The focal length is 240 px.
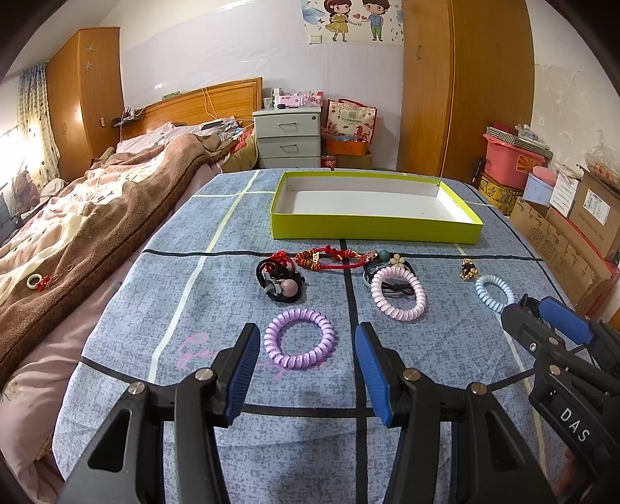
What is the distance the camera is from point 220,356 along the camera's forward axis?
88 millimetres

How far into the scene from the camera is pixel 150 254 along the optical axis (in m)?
0.251

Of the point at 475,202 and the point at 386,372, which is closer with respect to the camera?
the point at 386,372

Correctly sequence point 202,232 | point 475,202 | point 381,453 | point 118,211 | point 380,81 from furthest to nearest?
point 380,81 > point 118,211 > point 475,202 > point 202,232 > point 381,453

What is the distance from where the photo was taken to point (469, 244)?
26.6 cm

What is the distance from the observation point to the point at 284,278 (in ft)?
0.680

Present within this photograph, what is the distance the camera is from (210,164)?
0.861 m

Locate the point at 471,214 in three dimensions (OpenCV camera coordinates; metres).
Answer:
(0.233, -0.073, 0.272)

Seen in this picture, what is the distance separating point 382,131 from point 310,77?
680 mm

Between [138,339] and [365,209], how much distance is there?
0.316 meters

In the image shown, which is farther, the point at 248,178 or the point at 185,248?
the point at 248,178

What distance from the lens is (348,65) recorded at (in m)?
1.242

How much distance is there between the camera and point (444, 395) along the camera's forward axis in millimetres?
67

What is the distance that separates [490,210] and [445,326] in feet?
1.062

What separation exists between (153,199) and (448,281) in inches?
28.60

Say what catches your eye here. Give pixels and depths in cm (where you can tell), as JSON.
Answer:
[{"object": "gold charm", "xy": [468, 269], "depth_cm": 22.0}, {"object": "red cord bracelet", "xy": [329, 259]}, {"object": "pink coil band", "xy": [398, 293]}, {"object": "brown blanket", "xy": [78, 232]}, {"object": "pink bead", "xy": [290, 288], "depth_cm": 20.0}, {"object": "light-blue coil band", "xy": [494, 293]}]

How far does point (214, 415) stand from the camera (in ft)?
0.201

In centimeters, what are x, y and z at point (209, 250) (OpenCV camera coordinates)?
(-11.3, -1.9, 26.3)
